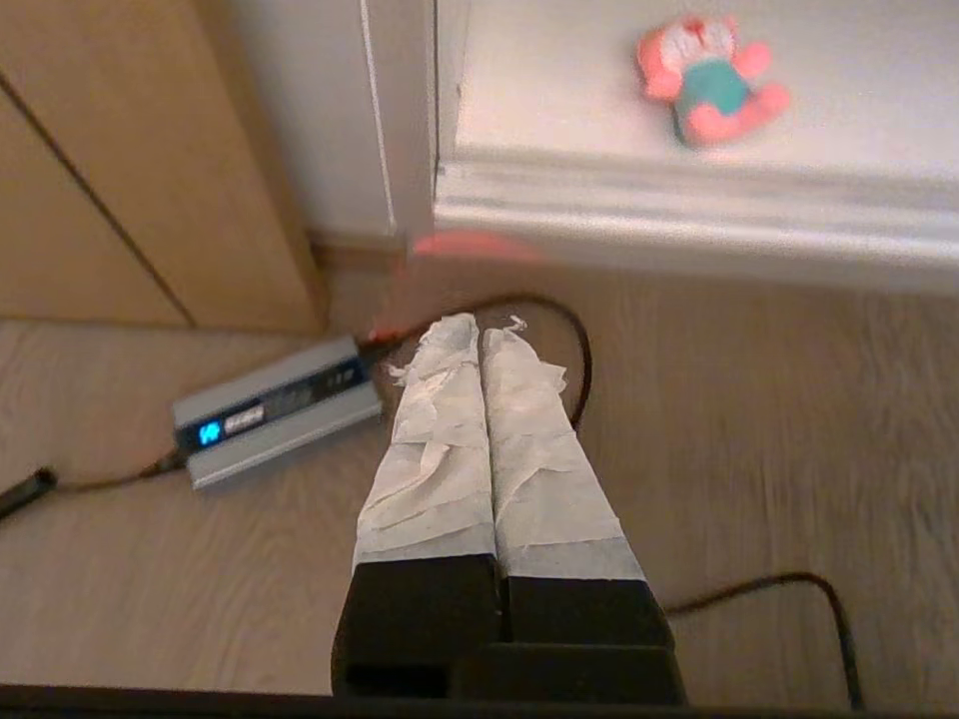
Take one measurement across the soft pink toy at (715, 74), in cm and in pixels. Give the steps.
Physical size ≈ 12.6 cm
Edge pixels: (661, 99), (768, 50)
Size in pixels = √((768 - 661)² + (99 - 50)²) = 118 px
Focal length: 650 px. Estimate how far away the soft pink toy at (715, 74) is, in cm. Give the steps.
Distance from the camera = focal length · physical size / size in pixels = 650 · 12.6 / 118 = 69.4 cm
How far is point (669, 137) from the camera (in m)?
0.766
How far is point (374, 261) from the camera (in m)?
0.793
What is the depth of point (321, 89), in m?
0.568
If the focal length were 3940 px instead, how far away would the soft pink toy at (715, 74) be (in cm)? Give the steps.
Distance from the camera = focal length · physical size / size in pixels = 3940 · 12.6 / 118 = 420.7 cm
